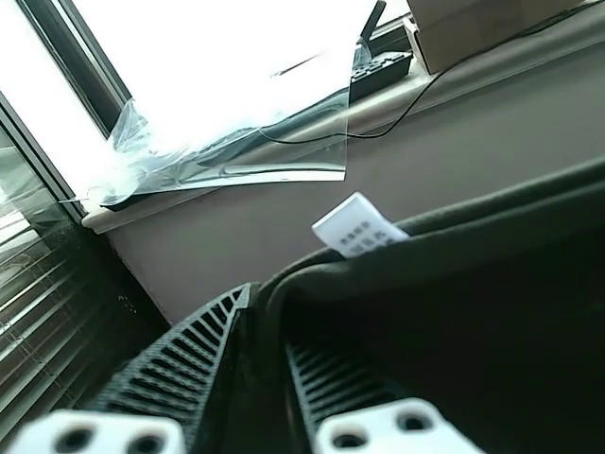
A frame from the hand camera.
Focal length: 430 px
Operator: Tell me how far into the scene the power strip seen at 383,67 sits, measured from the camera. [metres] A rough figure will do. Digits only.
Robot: 0.72
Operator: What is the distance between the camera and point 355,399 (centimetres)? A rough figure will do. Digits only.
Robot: 9
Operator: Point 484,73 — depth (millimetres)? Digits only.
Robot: 663
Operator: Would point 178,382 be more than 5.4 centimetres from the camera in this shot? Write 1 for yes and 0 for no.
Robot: 1
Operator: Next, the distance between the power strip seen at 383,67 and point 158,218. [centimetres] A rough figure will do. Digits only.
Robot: 56
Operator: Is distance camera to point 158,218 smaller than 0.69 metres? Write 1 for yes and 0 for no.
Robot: 0
